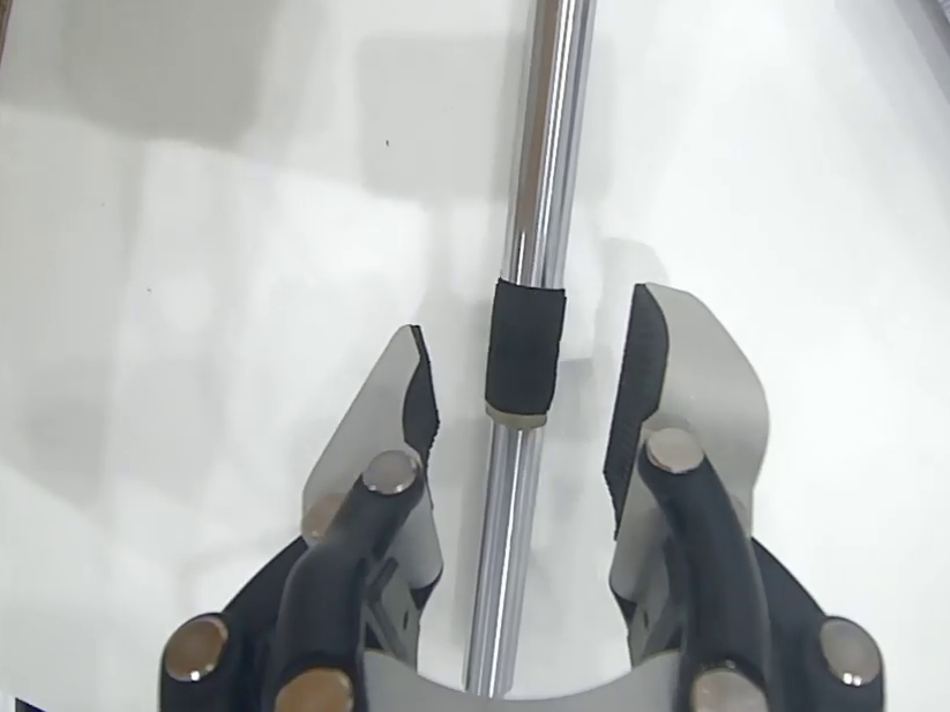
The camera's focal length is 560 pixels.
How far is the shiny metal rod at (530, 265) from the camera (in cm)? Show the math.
Actual size ~ 1.6 cm
Opposite edges: (503, 262), (565, 269)
Size in pixels = sqrt((565 - 503)**2 + (269 - 262)**2) = 62 px
Distance = focal length * actual size / size in pixels = 560 * 1.6 / 62 = 14.5 cm
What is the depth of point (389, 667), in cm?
6.3
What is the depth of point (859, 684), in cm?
6.2
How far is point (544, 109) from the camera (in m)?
0.137
